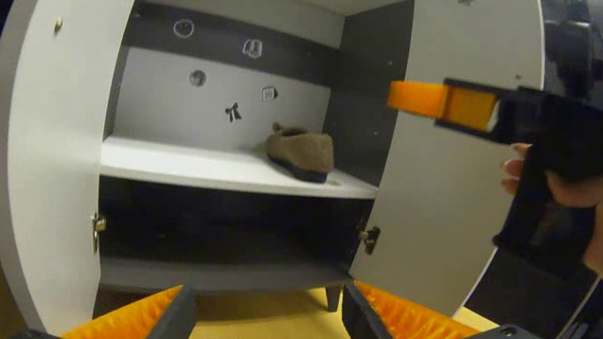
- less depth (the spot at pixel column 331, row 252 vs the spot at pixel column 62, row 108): The spot at pixel column 62, row 108.
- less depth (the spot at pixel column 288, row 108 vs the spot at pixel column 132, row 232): The spot at pixel column 132, row 232.
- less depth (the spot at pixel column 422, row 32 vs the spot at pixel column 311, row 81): The spot at pixel column 422, row 32.
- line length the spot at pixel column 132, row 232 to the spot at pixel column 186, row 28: 19.9 inches.
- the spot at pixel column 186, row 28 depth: 22.3 inches.
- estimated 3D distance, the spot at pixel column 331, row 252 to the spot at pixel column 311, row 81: 18.5 inches.
